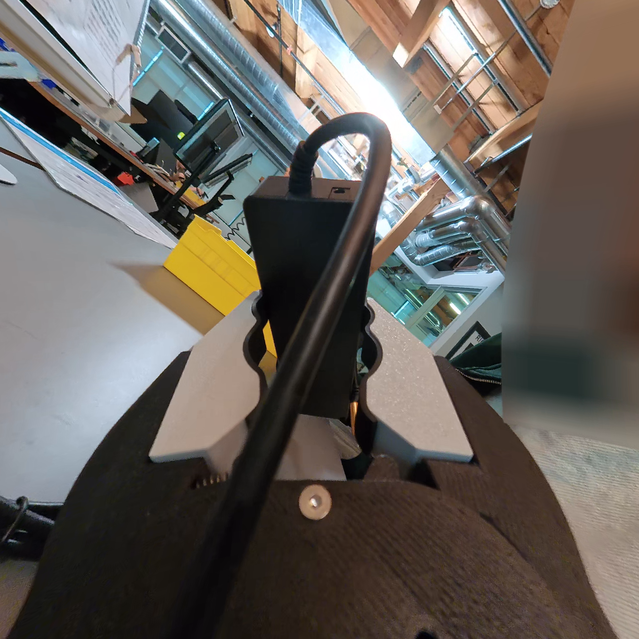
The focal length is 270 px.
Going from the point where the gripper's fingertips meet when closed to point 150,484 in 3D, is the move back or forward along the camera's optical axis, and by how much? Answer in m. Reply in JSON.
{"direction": "back", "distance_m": 0.096}

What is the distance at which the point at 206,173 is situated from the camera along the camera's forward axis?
1.390m

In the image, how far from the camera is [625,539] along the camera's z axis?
0.615 feet

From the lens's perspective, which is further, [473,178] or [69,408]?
[473,178]

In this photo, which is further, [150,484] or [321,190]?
[321,190]

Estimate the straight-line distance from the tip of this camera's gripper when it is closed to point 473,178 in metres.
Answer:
3.259

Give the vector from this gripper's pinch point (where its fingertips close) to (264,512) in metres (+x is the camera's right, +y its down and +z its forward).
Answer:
(-0.010, 0.050, -0.104)

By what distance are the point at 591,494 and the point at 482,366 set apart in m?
0.178

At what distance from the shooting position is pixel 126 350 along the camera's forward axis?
0.214 m

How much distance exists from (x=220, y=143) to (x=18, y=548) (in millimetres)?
1518

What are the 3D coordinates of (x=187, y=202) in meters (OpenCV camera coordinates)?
(-1.750, -1.551, 3.565)

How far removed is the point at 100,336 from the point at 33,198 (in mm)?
244

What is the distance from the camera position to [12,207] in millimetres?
260

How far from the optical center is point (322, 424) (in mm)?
411

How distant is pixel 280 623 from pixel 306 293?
9.5 cm

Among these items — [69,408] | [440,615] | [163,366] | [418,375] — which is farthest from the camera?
[163,366]

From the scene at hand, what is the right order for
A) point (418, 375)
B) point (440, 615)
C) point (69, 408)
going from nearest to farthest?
point (440, 615) → point (418, 375) → point (69, 408)

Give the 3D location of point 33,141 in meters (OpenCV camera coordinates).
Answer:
(-0.508, -0.316, 0.476)

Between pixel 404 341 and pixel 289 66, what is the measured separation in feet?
19.990

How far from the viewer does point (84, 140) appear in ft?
6.292

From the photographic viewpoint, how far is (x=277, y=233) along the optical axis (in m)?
0.098

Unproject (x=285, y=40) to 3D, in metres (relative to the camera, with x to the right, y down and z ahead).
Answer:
(-0.517, -4.232, 4.066)

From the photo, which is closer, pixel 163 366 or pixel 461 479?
pixel 461 479

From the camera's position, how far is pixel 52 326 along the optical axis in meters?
0.178

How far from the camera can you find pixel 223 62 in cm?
468.3

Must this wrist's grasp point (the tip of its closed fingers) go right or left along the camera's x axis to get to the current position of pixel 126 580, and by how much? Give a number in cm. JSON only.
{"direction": "left", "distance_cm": 3.0}

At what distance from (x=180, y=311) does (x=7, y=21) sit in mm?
265
